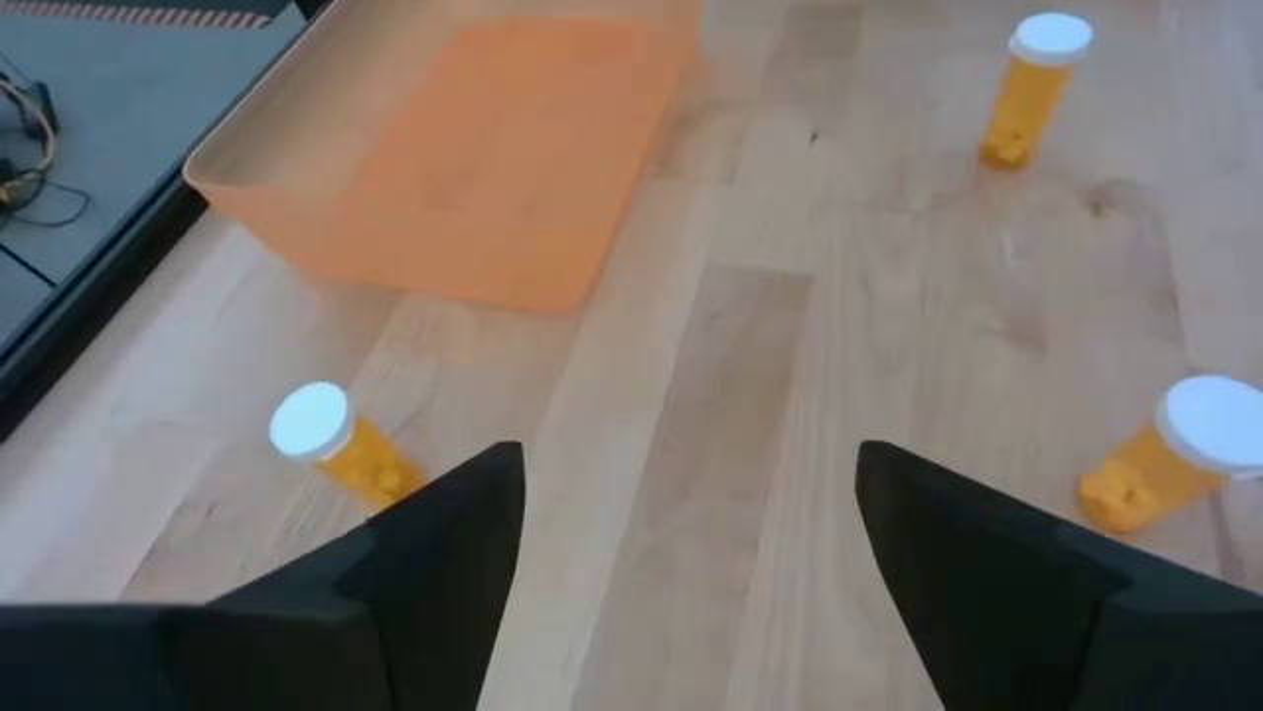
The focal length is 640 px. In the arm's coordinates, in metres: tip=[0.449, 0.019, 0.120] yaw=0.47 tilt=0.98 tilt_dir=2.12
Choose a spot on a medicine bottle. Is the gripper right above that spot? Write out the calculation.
Medicine bottle: pixel (326, 437)
Where the gripper would land: (715, 638)
Gap right in the image ≈ -0.116 m
Gap up in the image ≈ 0.050 m
Image right, in the arm's axes = (cos(yaw), sin(yaw)) = (cos(0.47), sin(0.47)) = (0.892, 0.453)
Image up, in the arm's axes = (-sin(yaw), cos(yaw)) = (-0.453, 0.892)
Move = gap right × image right + gap up × image up = -0.116 × (0.892, 0.453) + 0.050 × (-0.453, 0.892) = (-0.126, -0.008) m
Target = tip + move = (0.449, 0.019) + (-0.126, -0.008) = (0.323, 0.011) m
Length of the move = √((-0.126)² + (-0.008)²) = 0.126 m
Lined up (within 0.02 m)? 0.126 ≥ 0.02, so no
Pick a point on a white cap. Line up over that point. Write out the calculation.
White cap: pixel (1050, 40)
Where the gripper would land: (715, 638)
Gap right in the image ≈ 0.151 m
Gap up in the image ≈ 0.202 m
Image right, in the arm's axes = (cos(yaw), sin(yaw)) = (cos(0.47), sin(0.47)) = (0.892, 0.453)
Image up, in the arm's axes = (-sin(yaw), cos(yaw)) = (-0.453, 0.892)
Move = gap right × image right + gap up × image up = 0.151 × (0.892, 0.453) + 0.202 × (-0.453, 0.892) = (0.043, 0.249) m
Target = tip + move = (0.449, 0.019) + (0.043, 0.249) = (0.492, 0.268) m
Length of the move = √(0.043² + 0.249²) = 0.253 m
Already lined up (within 0.02 m)? 0.253 ≥ 0.02, so no
